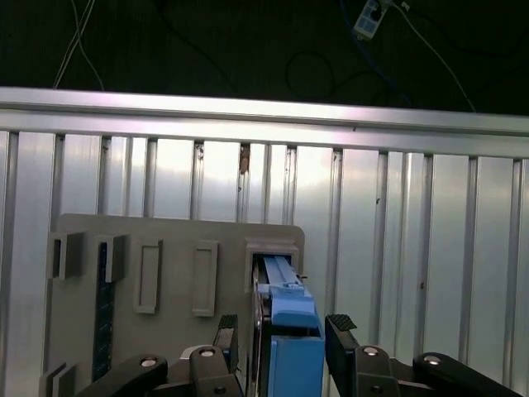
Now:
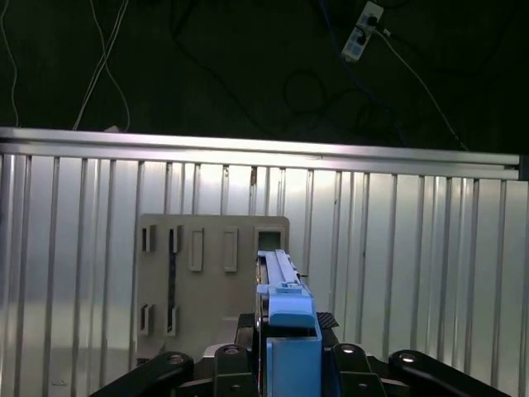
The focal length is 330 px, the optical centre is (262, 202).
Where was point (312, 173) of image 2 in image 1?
[339, 154]
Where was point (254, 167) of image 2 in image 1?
[246, 144]
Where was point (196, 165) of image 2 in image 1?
[150, 140]
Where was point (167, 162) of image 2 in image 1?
[103, 136]
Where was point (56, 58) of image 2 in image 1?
[21, 34]
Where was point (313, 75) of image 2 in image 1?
[320, 55]
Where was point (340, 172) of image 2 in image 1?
[385, 153]
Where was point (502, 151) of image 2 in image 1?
out of view
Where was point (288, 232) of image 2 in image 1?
[301, 254]
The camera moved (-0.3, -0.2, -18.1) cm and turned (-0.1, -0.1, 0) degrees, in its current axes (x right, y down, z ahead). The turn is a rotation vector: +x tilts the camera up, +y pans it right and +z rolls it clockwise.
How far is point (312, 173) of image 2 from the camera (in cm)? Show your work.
Same point in image 1: (339, 154)
Lens distortion: small
Corrected for the turn = (339, 154) rotated by (0.1, 0.1, 0) degrees = (340, 153)
Parallax in x = 340 − 312 = 28 px
Pixels from centre = 340 − 262 = 78 px
Depth = (focal length × move right − pixels from centre × move ahead) / parallax = (330 × (-0.3) − 78 × (-18.1)) / 28 = (-99 − (-1411.8)) / 28 = 1312.8 / 28 = 46.9 cm
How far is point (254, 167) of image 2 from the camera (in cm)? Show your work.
Same point in image 1: (246, 144)
Lens distortion: small
Corrected for the turn = (246, 144) rotated by (0.1, 0.1, 0) degrees = (247, 143)
Parallax in y = 143 − 167 = -24 px
Pixels from centre = 143 − 202 = -59 px
Depth = (focal length × move down − pixels from centre × move ahead) / parallax = (330 × (-0.2) − (-59) × (-18.1)) / (-24) = (-66 − 1067.9) / (-24) = -1133.9 / (-24) = 47.2 cm
